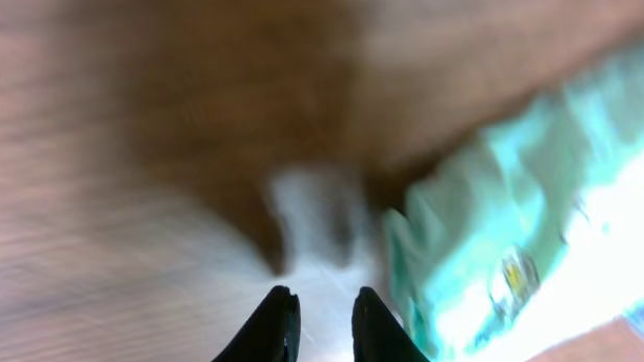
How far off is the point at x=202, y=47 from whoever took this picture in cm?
6.9
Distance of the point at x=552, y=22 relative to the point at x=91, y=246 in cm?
12.5
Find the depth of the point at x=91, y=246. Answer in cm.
8.8
